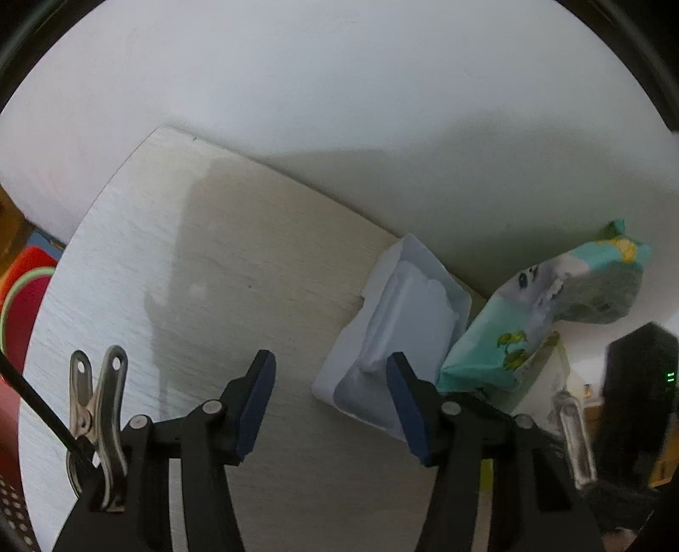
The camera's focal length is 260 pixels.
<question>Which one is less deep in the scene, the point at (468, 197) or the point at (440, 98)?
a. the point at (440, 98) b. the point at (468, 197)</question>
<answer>a</answer>
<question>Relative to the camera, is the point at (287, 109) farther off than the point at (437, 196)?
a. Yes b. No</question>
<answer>b</answer>
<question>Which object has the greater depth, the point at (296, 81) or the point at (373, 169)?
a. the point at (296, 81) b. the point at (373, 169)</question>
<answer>b</answer>
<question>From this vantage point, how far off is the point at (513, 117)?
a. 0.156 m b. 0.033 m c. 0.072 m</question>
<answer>a</answer>
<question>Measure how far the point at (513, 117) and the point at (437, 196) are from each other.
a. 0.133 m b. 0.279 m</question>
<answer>a</answer>
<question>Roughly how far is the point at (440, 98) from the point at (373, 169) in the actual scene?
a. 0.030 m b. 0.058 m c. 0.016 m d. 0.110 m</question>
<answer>d</answer>
